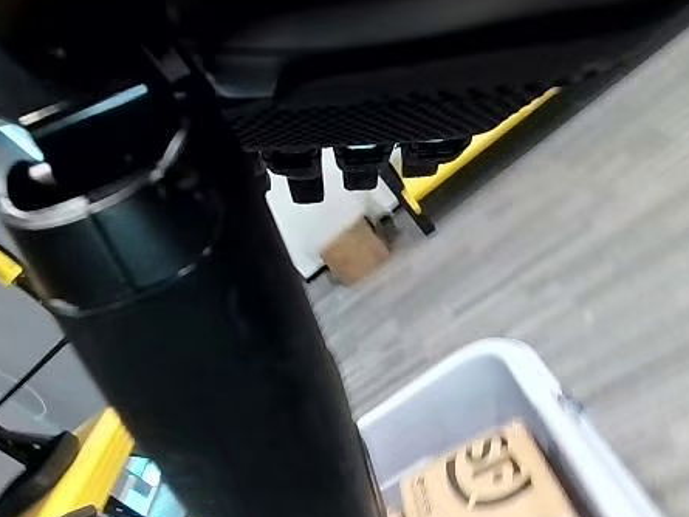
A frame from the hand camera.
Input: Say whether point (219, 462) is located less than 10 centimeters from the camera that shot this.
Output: Yes
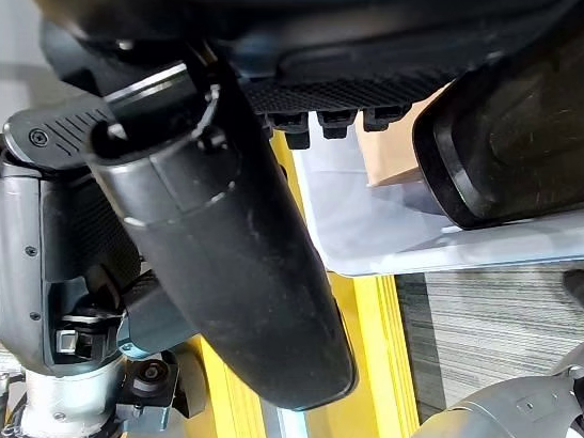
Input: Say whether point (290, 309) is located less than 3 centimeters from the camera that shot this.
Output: No
